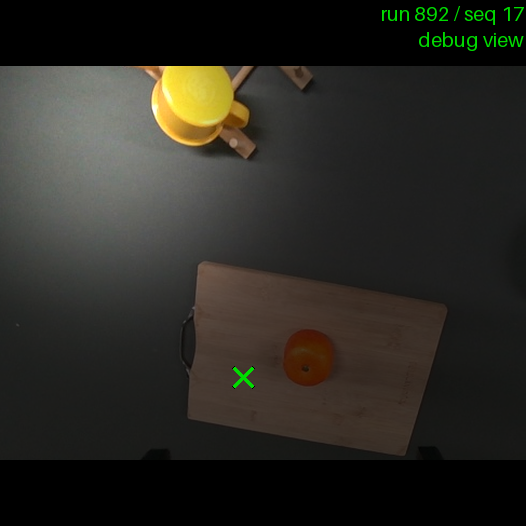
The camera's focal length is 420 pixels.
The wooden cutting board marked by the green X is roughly 324 mm across.
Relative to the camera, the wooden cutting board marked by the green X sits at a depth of 592 mm.
